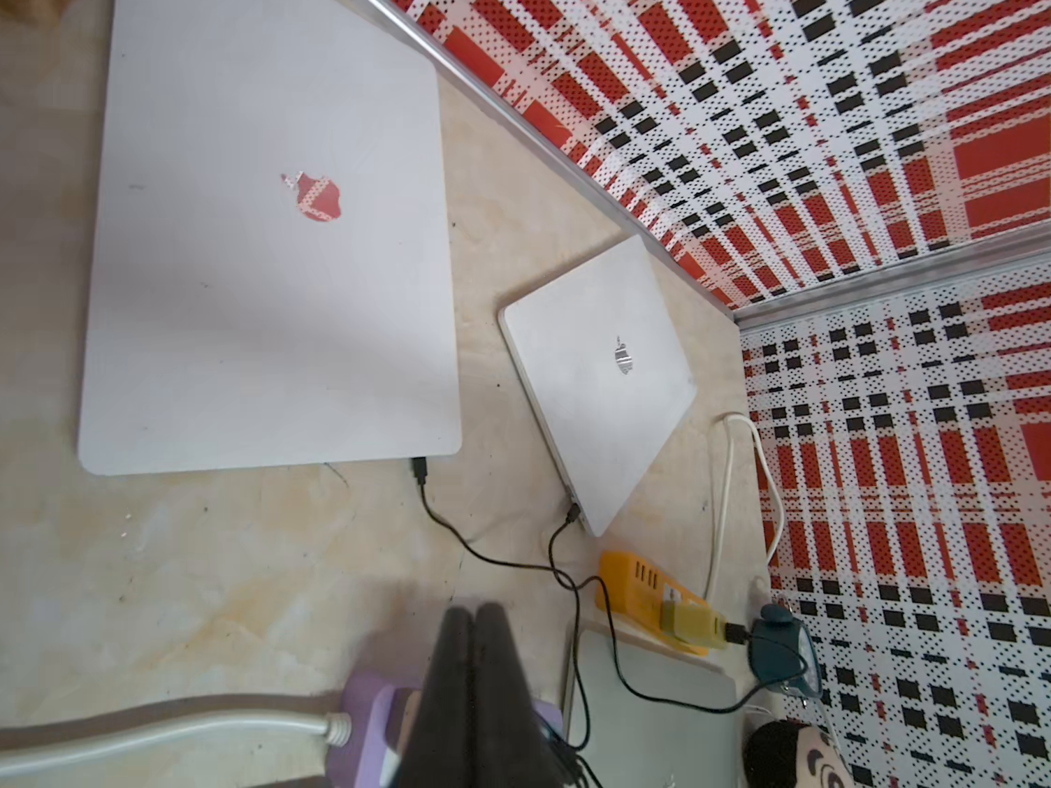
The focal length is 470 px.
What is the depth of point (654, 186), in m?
0.632
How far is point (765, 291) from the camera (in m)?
0.816
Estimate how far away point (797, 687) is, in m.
0.569
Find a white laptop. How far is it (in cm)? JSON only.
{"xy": [270, 329], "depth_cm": 26.0}
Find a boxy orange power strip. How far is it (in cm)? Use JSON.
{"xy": [666, 611], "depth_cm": 42.9}
